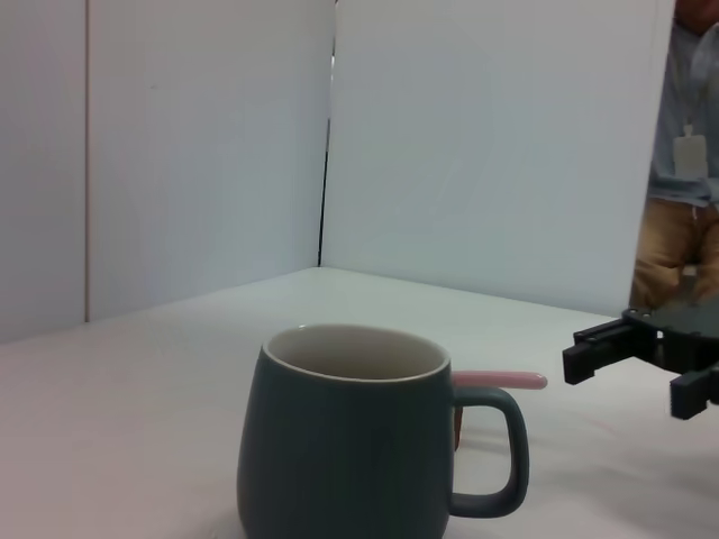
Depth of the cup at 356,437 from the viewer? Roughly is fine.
Approx. 0.25 meters.
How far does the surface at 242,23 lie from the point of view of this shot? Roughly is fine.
Approx. 0.73 meters.
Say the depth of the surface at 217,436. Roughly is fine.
Approx. 0.40 meters.
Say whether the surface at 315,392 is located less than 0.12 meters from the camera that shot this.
No.
